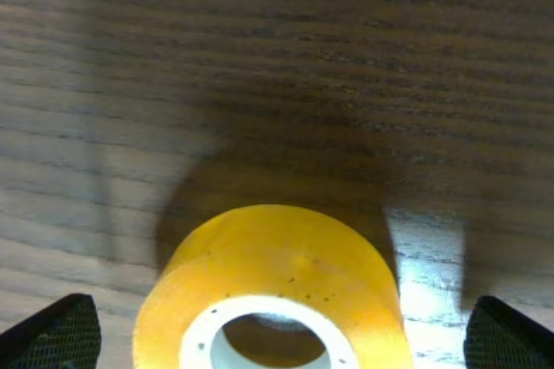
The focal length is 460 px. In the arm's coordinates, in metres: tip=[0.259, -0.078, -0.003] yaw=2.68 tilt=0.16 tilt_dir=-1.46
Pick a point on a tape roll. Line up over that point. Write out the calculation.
Tape roll: at (277, 261)
Spot straight below the gripper: (278, 291)
Error right in the image ≈ 0.001 m
Error up in the image ≈ 0.018 m
Image right, in the arm's axes = (cos(yaw), sin(yaw)) = (cos(2.68), sin(2.68)) = (-0.895, 0.445)
Image up, in the arm's axes = (-sin(yaw), cos(yaw)) = (-0.445, -0.895)
Move = error right × image right + error up × image up = 0.001 × (-0.895, 0.445) + 0.018 × (-0.445, -0.895) = (-0.009, -0.016) m
Goal = tip + move = (0.259, -0.078) + (-0.009, -0.016) = (0.250, -0.094) m
Distance to move = √((-0.009)² + (-0.016)²) = 0.018 m
Lined up before moving (within 0.02 m)? 0.018 < 0.02, so yes
